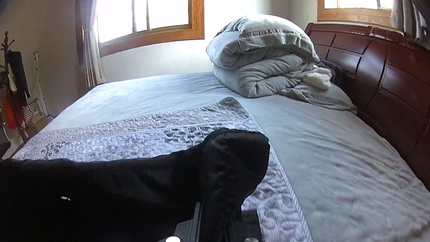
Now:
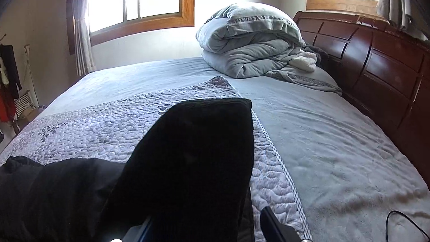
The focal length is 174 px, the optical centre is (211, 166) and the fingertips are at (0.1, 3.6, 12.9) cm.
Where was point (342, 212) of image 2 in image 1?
out of view
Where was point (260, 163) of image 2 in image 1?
[275, 211]
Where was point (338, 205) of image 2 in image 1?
out of view
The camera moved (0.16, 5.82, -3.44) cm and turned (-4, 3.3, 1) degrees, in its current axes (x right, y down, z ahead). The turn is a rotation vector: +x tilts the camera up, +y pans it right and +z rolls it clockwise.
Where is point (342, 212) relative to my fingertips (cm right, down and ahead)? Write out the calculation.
Same point in image 1: out of view, so can't triangulate
Depth by eye ~ 22.7 cm
Right of the camera ~ 22.6 cm
Down from the camera ~ 7.8 cm
Offset = (right, down, depth) - fingertips = (22.6, 7.8, 22.7) - (0.1, 3.6, 12.9) = (22.5, 4.2, 9.8) cm
Between the fingers? no
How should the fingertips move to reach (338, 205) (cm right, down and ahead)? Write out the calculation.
Same point in image 1: out of view, so can't triangulate
Depth by eye ~ 23.6 cm
Right of the camera ~ 22.1 cm
Down from the camera ~ 6.6 cm
Offset = (right, down, depth) - fingertips = (22.1, 6.6, 23.6) - (0.1, 3.6, 12.9) = (22.0, 3.0, 10.7) cm
Between the fingers? no
